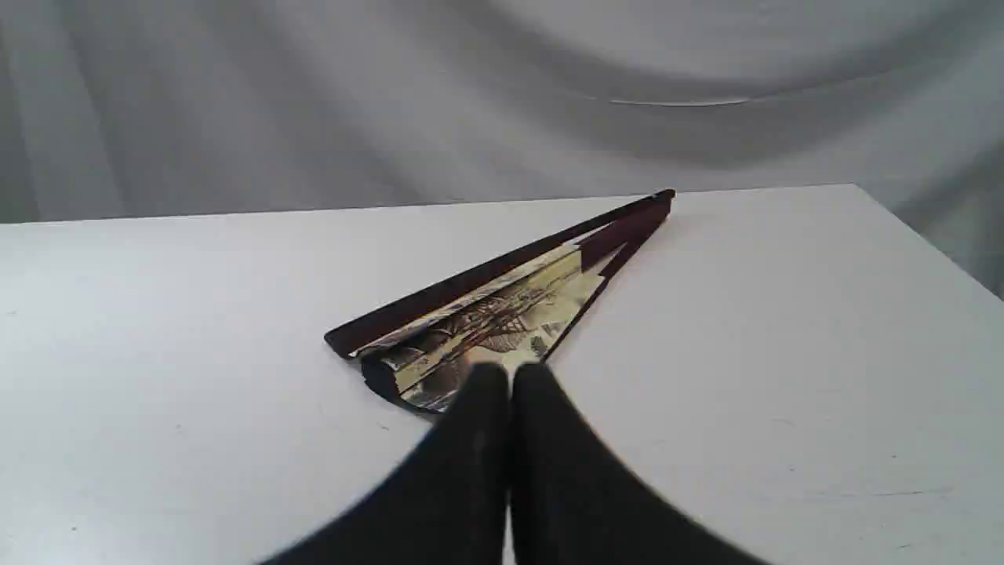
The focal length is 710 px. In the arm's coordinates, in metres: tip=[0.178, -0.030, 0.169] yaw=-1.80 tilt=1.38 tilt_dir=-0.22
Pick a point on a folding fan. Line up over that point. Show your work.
Folding fan: pixel (502, 315)
Spot straight below the gripper: below the picture
Error right in the picture ≈ -0.011 m
Error up in the picture ≈ 0.308 m
Picture right, in the arm's axes = (cos(yaw), sin(yaw)) = (cos(-1.80), sin(-1.80)) = (-0.227, -0.974)
Picture up, in the arm's axes = (-sin(yaw), cos(yaw)) = (0.974, -0.227)
Move = error right × picture right + error up × picture up = -0.011 × (-0.227, -0.974) + 0.308 × (0.974, -0.227) = (0.302, -0.059) m
Goal = tip + move = (0.178, -0.030) + (0.302, -0.059) = (0.480, -0.089) m
Length of the move = √(0.302² + (-0.059)²) = 0.308 m
Lined up before the move (within 0.02 m)? 0.308 ≥ 0.02, so no
